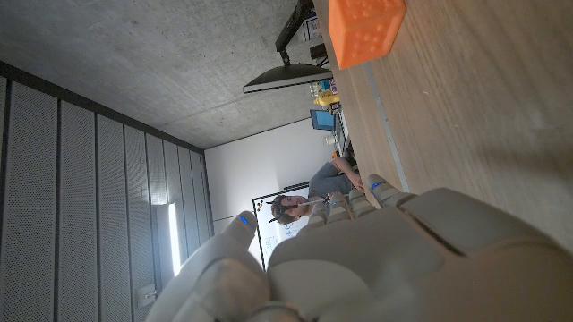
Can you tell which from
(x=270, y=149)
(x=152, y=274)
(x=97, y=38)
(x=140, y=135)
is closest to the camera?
(x=97, y=38)

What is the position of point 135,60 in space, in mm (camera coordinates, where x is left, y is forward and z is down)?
(917, 1198, -614)

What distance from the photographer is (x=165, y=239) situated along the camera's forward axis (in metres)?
1.66

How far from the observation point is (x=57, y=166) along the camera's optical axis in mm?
1155

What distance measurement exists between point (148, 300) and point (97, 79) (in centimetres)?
143.3

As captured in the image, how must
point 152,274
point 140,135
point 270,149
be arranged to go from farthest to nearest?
1. point 270,149
2. point 140,135
3. point 152,274

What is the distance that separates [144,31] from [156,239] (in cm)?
139.1

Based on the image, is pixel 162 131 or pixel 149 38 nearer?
pixel 149 38

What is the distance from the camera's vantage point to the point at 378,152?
33.2 cm

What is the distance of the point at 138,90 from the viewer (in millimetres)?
1433

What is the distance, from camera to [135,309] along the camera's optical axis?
54.27 inches

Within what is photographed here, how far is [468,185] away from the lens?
14.6cm

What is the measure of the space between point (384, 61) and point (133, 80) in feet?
5.43

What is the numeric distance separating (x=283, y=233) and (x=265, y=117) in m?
1.16

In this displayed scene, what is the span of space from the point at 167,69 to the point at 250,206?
1.52 m

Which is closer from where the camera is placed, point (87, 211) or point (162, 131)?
point (87, 211)

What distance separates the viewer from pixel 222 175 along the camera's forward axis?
254.5 cm

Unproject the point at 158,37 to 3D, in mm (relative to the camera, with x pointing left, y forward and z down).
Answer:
(713, 1093, -678)

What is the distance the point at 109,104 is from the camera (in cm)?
150.0

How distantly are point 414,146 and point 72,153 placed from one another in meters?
1.80

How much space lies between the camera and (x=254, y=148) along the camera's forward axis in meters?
2.54

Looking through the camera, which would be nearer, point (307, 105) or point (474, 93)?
point (474, 93)

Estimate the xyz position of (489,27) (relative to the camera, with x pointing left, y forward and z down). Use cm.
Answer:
(-10.7, 10.6, -7.0)
